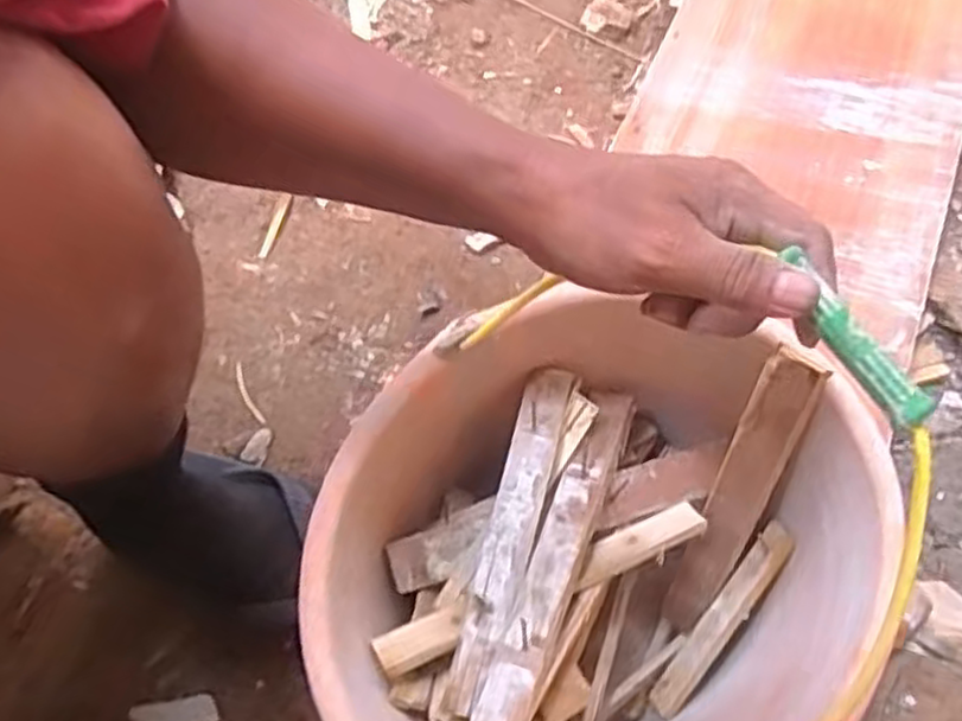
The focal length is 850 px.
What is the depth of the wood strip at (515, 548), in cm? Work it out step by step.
Edge pixels: (556, 373), (458, 720)
True size ≈ 20.6 cm
Apparent size = √((556 - 458)² + (720 - 373)²) = 361 px
Depth = focal length × true size / apparent size = 850 × 20.6 / 361 = 48.5 cm
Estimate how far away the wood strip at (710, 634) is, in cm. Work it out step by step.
Edge pixels: (785, 530), (651, 717)
True size ≈ 15.2 cm
Apparent size = √((785 - 651)² + (717 - 530)²) = 230 px
Depth = focal length × true size / apparent size = 850 × 15.2 / 230 = 56.2 cm
